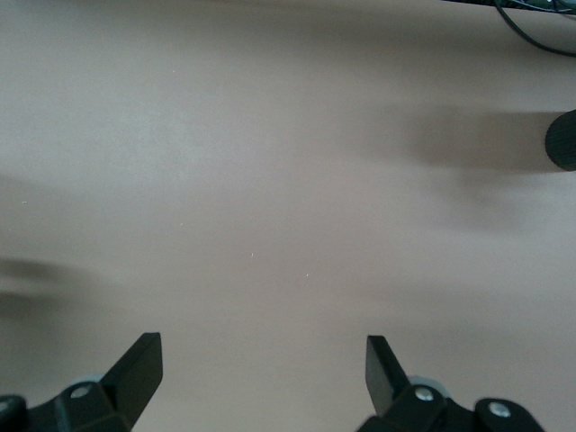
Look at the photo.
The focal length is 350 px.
**Question:** From the camera's point of view, is the point at column 133, row 135 or the point at column 139, row 392 farther away?
**Answer:** point at column 133, row 135

**Question:** Compute the depth of the point at column 76, row 28 in camera coordinates. [inches] Digits only.
**Answer:** 22.7

**Question:** how far away is the point at column 530, row 106 from the camera in this shot
[inches] Digits only.
**Answer:** 21.8

**Question:** What's the distance to the point at column 78, row 210 from the camera position? [inches] Digits only.
**Answer:** 23.4

**Question:** Is the camera more than 12 inches away from the point at column 462, row 236?
**Answer:** Yes.

**Question:** what depth is the point at column 318, row 365 at
[inches] Digits only.
**Answer:** 23.4

**Question:** So how far is the point at column 139, row 392 from the point at column 133, row 135? [inches] Digits only.
**Answer:** 21.3

